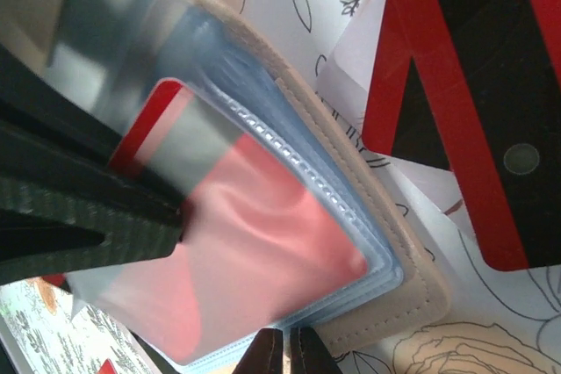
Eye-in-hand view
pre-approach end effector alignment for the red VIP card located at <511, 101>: Right 33 mm; up 63 mm.
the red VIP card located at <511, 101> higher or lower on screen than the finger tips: Higher.
